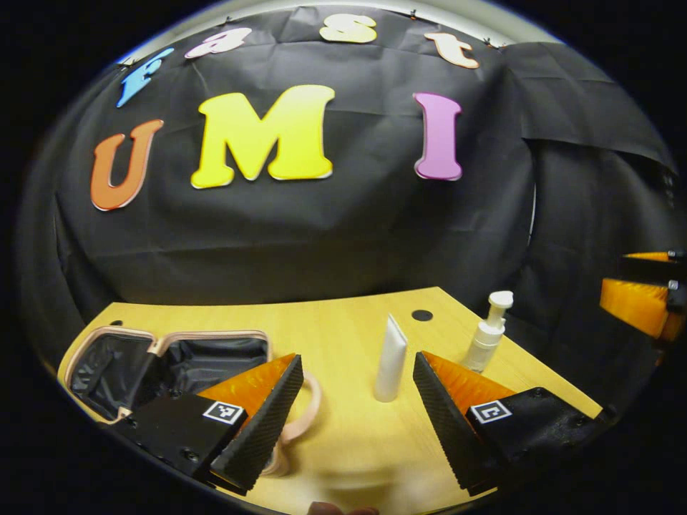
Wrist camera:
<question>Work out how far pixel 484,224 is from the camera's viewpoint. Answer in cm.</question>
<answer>about 58.9 cm</answer>
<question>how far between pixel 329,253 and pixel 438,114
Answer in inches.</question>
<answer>about 20.2 in</answer>
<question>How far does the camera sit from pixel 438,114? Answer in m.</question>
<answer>about 0.452 m</answer>
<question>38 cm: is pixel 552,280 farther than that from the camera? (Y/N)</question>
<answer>Y</answer>
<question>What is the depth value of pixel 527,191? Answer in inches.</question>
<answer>about 21.0 in</answer>
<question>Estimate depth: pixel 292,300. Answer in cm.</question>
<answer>about 57.0 cm</answer>
